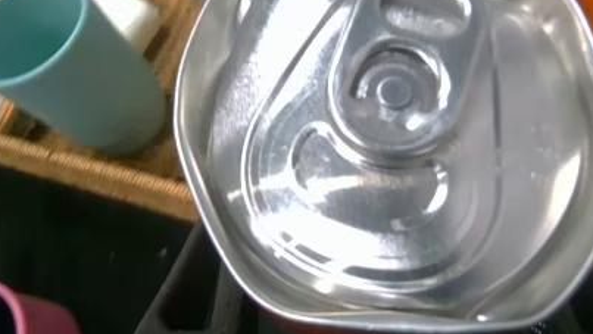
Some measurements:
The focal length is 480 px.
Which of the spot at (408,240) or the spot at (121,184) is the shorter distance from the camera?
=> spot at (408,240)
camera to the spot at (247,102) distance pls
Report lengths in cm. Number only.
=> 10.1
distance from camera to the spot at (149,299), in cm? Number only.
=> 31.0
